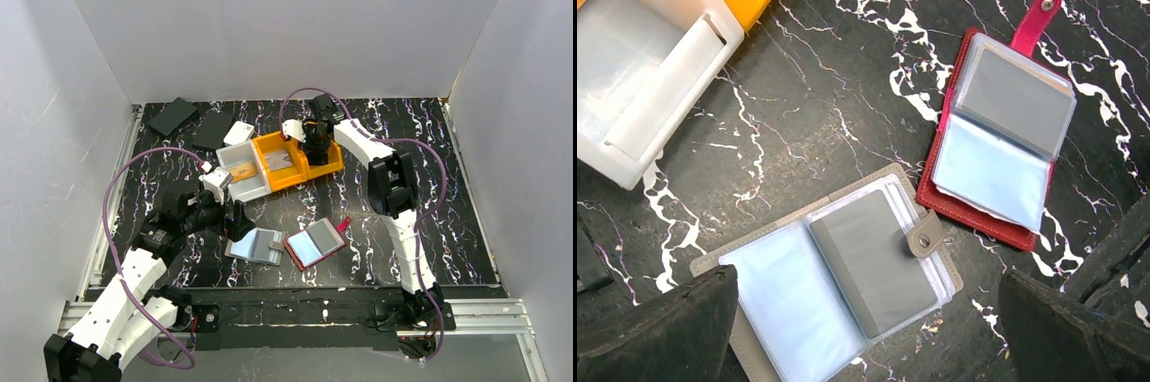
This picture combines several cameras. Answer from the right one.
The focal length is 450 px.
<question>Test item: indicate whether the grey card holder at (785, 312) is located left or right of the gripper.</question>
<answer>left</answer>
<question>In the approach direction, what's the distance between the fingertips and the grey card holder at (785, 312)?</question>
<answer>5 centimeters</answer>
